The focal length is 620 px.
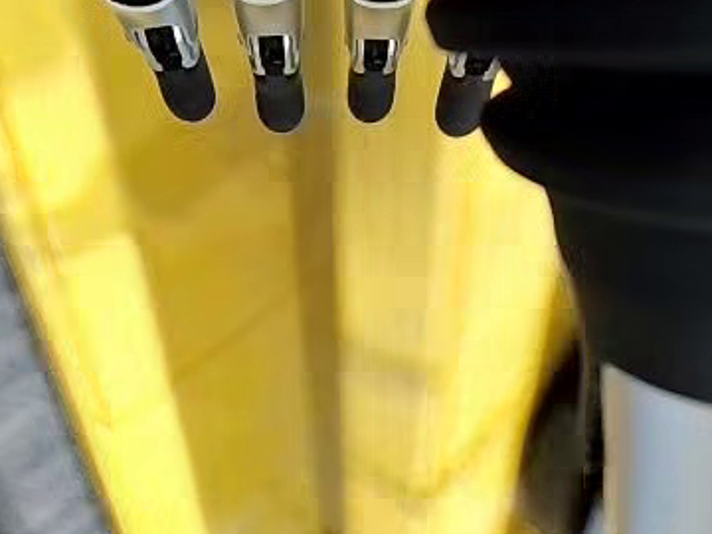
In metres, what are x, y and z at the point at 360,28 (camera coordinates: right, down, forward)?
(0.001, -0.060, 0.154)

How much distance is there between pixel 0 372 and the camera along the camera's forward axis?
691mm

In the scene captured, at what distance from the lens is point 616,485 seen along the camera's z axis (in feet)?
0.26

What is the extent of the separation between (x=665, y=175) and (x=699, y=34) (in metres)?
0.01

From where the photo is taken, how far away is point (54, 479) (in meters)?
0.81

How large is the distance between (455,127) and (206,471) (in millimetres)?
632

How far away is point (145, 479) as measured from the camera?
0.62 m

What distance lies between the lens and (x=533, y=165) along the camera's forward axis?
65 millimetres

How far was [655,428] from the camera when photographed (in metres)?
0.07

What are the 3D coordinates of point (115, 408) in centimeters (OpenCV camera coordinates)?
(-21.9, 12.8, 55.4)

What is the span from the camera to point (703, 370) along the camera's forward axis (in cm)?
6.2

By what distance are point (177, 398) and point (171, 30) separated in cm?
53.9

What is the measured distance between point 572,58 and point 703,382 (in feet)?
0.11

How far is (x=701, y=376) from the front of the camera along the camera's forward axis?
0.06 m

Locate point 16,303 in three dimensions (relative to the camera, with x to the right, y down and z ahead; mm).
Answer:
(-384, 41, 679)

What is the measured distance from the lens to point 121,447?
0.58 m

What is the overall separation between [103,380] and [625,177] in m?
0.55
